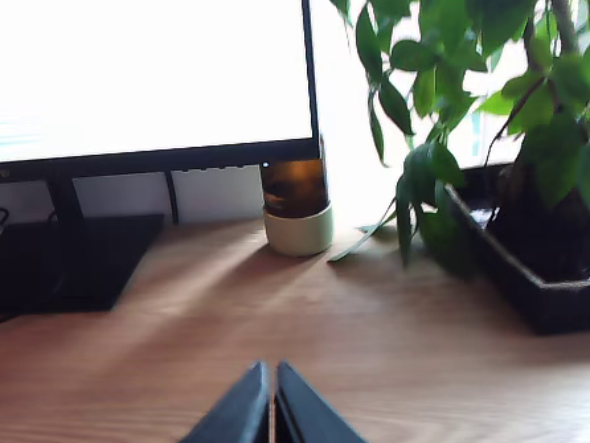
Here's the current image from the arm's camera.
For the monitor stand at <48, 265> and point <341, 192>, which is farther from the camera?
When the monitor stand at <48, 265> and point <341, 192> are compared by camera distance, the farther is point <341, 192>.
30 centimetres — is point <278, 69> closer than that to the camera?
nope
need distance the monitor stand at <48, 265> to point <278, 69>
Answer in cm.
The monitor stand at <48, 265> and point <278, 69> sit about 28.2 centimetres from each other.
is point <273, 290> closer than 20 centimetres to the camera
nope
